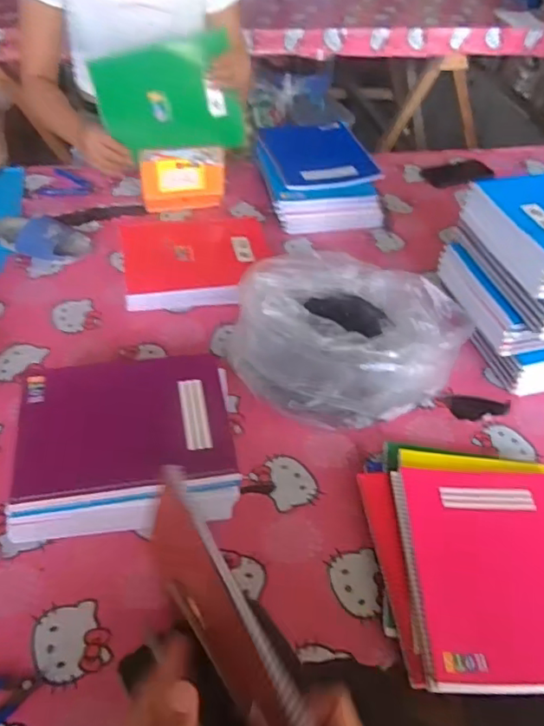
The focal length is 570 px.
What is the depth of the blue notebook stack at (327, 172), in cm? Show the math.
Edge pixels: (259, 172), (380, 172)
True size ≈ 25.3 cm
Size in pixels = 380 − 259 = 121 px
Depth = focal length × true size ÷ size in pixels = 570 × 25.3 ÷ 121 = 119.2 cm
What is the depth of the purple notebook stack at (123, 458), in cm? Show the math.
Edge pixels: (11, 476), (241, 476)
True size ≈ 29.2 cm
Size in pixels = 241 − 11 = 230 px
Depth = focal length × true size ÷ size in pixels = 570 × 29.2 ÷ 230 = 72.4 cm
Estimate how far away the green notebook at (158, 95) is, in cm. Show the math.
Edge pixels: (104, 130), (240, 98)
True size ≈ 25.4 cm
Size in pixels = √((240 − 104)² + (130 − 98)²) = 140 px
Depth = focal length × true size ÷ size in pixels = 570 × 25.4 ÷ 140 = 103.4 cm
